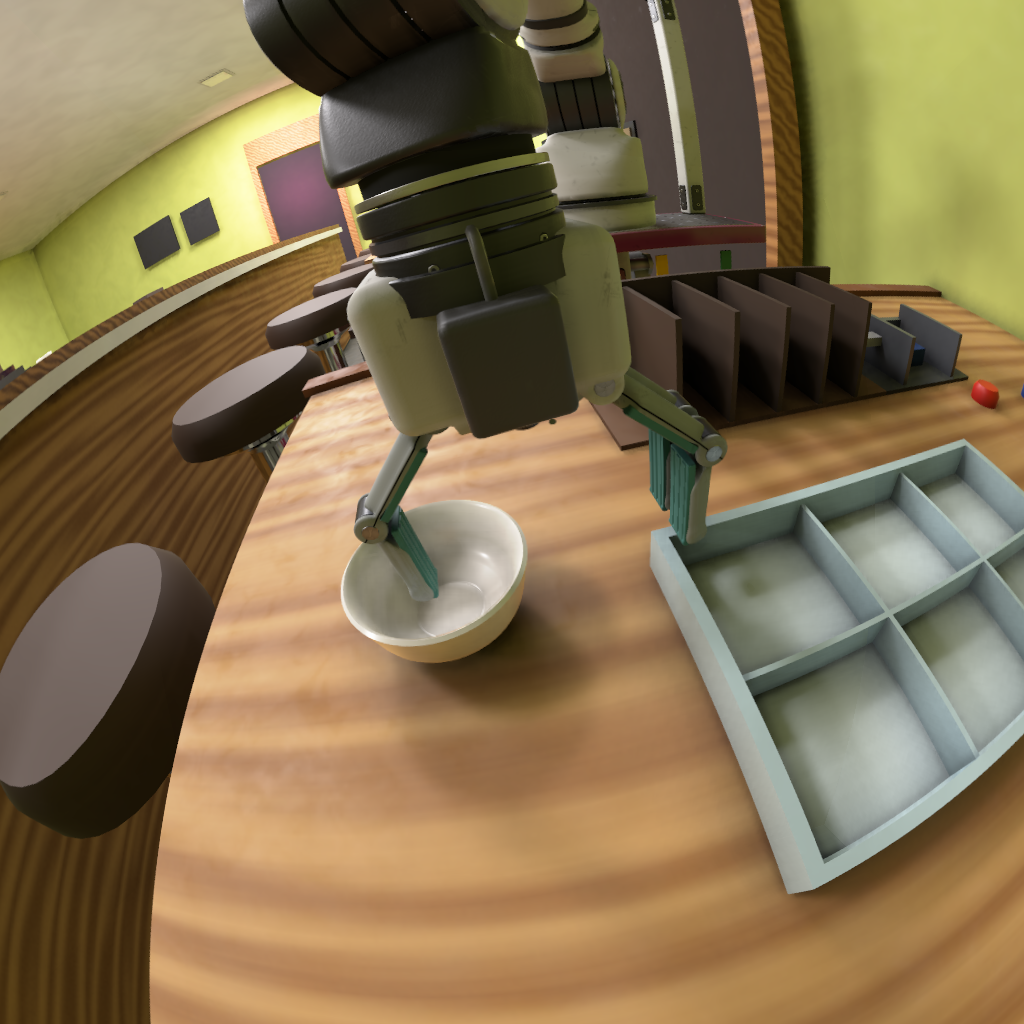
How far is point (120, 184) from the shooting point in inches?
137.65

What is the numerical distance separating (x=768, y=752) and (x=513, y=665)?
131 mm

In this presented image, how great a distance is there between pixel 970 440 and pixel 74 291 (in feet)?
28.437

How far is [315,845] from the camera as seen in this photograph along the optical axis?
164mm

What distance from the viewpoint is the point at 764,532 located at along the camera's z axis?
243mm

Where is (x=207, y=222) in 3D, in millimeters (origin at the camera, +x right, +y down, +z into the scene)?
(-3933, -3740, 4234)

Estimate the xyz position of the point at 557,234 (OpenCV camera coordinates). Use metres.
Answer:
(0.013, -0.080, 0.116)

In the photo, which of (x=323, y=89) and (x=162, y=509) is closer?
(x=323, y=89)

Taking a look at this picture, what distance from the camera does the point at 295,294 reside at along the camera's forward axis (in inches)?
99.12

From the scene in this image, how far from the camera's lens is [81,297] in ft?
13.959

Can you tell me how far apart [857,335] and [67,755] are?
783 millimetres

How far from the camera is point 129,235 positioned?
13.136 ft

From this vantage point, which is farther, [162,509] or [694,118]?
[162,509]

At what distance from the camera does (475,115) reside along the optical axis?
0.269 ft

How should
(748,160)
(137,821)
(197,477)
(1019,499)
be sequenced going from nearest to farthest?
(1019,499), (137,821), (748,160), (197,477)

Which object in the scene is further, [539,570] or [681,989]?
[539,570]

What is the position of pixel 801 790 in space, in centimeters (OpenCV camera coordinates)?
(12.1, 11.6, 14.2)

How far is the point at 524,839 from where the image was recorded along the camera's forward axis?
0.159 meters

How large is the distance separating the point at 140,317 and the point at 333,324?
0.663 metres

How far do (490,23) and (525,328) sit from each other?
9.3cm

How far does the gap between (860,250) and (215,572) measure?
6.933ft

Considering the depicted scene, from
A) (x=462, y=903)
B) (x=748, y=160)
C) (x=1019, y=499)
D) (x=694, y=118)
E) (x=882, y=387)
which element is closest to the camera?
(x=462, y=903)

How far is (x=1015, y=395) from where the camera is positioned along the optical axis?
30.9 cm
